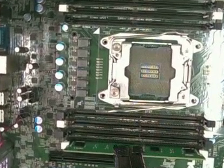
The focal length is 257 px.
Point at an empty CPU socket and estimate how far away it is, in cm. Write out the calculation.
Location: (147, 72)
Endpoints: (149, 104), (150, 36)
Apparent span = √((150 − 149)² + (104 − 36)²) = 68 px
Real span ≈ 7.0 cm
Distance = focal length × real span ÷ apparent span = 257 × 7.0 ÷ 68 = 26.5 cm
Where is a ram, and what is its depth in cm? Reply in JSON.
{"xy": [105, 147], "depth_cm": 27.2}
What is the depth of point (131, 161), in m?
0.135
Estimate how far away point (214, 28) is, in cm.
24.9
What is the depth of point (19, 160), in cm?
28.2
